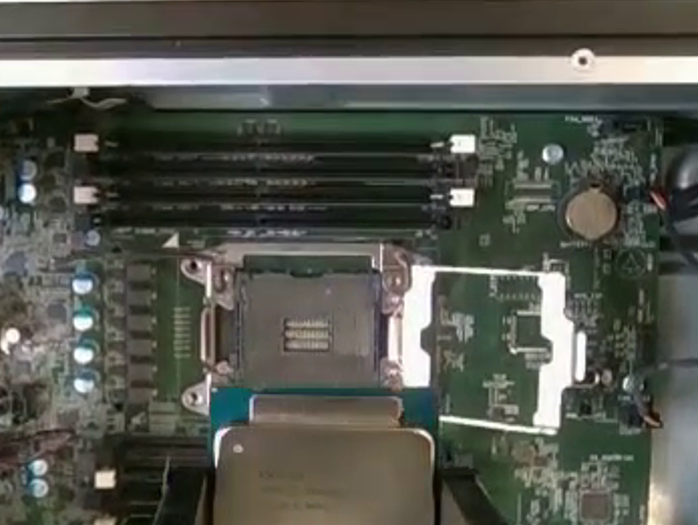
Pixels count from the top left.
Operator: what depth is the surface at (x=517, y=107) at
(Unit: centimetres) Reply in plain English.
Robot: The distance between the lens and the surface at (x=517, y=107) is 32.5 centimetres.
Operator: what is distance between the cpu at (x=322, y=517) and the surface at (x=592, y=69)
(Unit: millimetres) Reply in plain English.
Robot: Taking depth into account, the cpu at (x=322, y=517) and the surface at (x=592, y=69) are 111 millimetres apart.
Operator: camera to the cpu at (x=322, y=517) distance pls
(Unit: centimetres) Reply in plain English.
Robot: The z-distance from the camera to the cpu at (x=322, y=517) is 15.7 centimetres.
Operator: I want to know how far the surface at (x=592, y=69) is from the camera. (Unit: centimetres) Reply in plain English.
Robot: The distance from the camera to the surface at (x=592, y=69) is 17.9 centimetres.
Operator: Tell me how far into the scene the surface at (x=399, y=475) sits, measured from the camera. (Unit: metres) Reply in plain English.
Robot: The surface at (x=399, y=475) is at a depth of 0.157 metres.
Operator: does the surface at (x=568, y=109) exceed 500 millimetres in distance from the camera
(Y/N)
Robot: N
